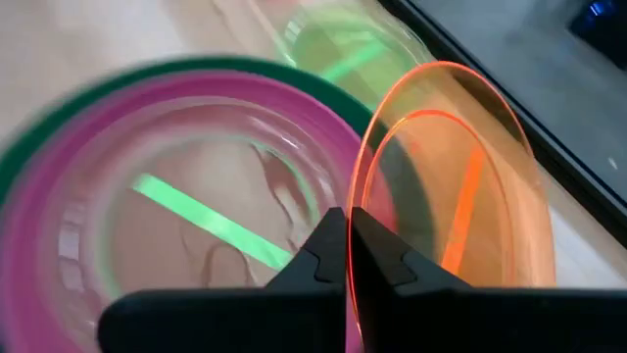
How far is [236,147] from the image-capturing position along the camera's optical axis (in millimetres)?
211

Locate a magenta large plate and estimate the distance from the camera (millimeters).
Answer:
(197,98), 207 millimeters

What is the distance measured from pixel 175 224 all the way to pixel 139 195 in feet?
0.090

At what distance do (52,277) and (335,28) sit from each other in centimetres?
32.9

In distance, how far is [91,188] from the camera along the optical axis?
0.173 metres

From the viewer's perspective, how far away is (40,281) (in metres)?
0.144

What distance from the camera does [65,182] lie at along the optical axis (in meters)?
0.167

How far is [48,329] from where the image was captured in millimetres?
135

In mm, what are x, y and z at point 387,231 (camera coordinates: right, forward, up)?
(20, 85, -15)

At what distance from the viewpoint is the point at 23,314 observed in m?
0.135

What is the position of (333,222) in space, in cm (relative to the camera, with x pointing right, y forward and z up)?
(0.6, 9.3, -1.3)

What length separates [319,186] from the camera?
206mm

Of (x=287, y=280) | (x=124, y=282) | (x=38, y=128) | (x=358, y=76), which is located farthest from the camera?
(x=358, y=76)

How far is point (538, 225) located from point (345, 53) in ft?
0.777

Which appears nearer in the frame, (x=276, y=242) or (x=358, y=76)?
(x=276, y=242)

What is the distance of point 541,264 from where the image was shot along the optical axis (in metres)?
0.235

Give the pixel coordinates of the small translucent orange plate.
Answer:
(460,186)

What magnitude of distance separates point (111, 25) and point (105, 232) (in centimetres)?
23.4

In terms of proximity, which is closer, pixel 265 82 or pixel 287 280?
pixel 287 280
